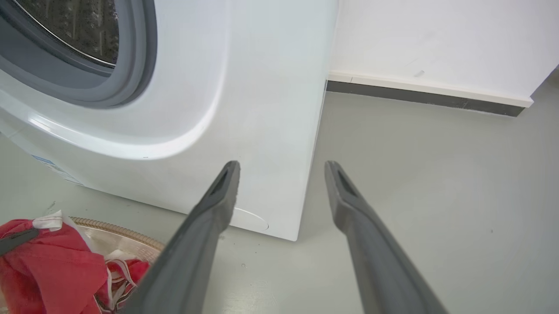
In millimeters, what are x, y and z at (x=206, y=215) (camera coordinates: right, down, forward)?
(-26, 22, 77)

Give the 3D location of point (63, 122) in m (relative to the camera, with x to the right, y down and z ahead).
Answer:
(-0.347, -0.051, 0.334)

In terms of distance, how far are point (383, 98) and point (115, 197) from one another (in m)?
0.892

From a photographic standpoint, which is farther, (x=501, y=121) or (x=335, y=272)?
(x=501, y=121)

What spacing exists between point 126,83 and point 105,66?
165mm

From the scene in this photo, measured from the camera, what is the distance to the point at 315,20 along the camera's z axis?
4.91 inches

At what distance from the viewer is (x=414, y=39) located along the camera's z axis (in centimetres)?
62.1

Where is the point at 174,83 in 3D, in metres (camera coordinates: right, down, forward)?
(-0.104, -0.072, 0.215)

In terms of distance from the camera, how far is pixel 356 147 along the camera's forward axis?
638mm

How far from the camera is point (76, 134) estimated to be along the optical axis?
1.121 ft

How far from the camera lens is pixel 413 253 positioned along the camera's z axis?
447mm

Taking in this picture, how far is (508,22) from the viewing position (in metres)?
0.523

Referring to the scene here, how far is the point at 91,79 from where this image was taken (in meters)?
0.293

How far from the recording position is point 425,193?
53.3 cm

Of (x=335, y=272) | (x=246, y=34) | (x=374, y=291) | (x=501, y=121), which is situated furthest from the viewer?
(x=501, y=121)

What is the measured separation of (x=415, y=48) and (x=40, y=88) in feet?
2.817

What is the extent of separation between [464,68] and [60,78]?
95.2 cm

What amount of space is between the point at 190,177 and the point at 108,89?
5.98 inches

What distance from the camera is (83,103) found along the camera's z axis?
0.282 m

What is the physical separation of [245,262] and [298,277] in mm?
111

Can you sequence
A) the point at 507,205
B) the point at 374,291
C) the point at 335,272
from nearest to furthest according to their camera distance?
the point at 374,291, the point at 335,272, the point at 507,205

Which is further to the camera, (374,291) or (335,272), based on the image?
(335,272)

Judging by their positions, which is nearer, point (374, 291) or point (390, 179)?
point (374, 291)
